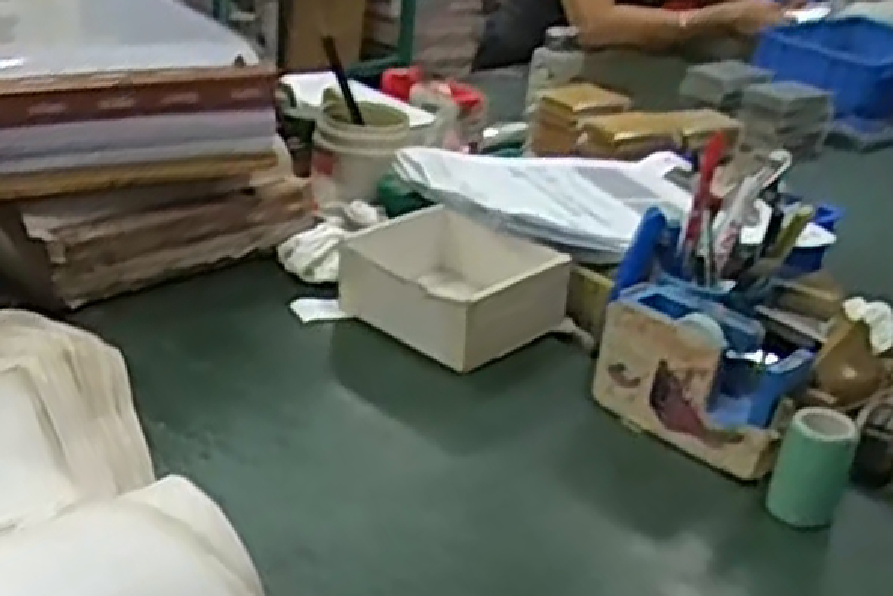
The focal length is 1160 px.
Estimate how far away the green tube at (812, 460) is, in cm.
68.7
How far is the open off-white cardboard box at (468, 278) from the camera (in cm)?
88.0
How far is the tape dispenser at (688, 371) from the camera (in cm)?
75.9
